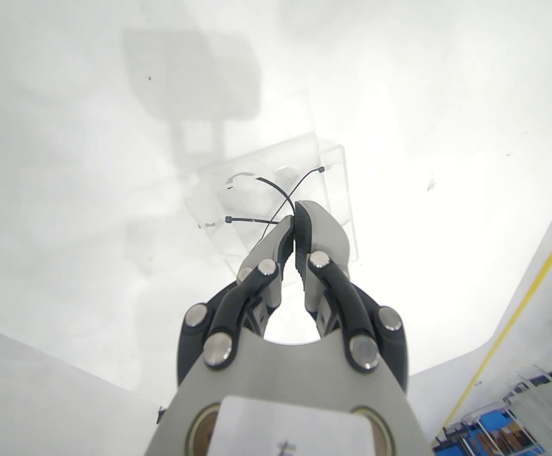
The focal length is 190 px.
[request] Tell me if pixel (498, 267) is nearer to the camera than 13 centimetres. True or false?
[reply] False
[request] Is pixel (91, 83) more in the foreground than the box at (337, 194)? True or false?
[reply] True
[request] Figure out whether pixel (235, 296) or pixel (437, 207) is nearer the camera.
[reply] Pixel (235, 296)
